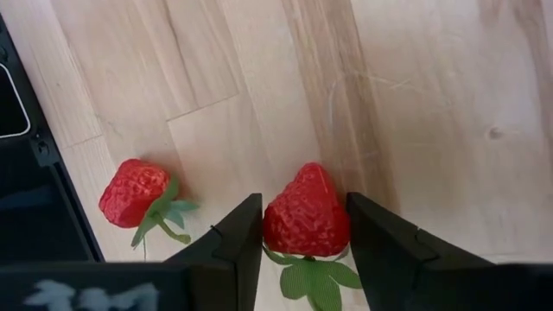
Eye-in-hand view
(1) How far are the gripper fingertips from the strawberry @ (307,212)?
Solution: 2.1cm
